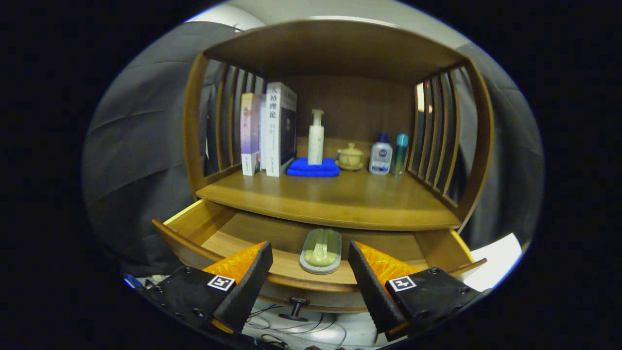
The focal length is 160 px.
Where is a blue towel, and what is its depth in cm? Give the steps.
Pixel: (324, 170)
Edges: (289, 166), (338, 167)
Apparent size = √((338 − 289)² + (167 − 166)²) = 49 px
Actual size ≈ 12.3 cm
Distance = focal length × actual size / apparent size = 160 × 12.3 / 49 = 40.2 cm
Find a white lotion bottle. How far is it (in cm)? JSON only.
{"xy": [316, 129], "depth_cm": 41.7}
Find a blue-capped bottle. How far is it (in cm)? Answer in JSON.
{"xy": [398, 159], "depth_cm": 41.5}
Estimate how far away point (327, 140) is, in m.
0.518
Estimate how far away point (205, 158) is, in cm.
72.3
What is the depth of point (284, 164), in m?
0.416
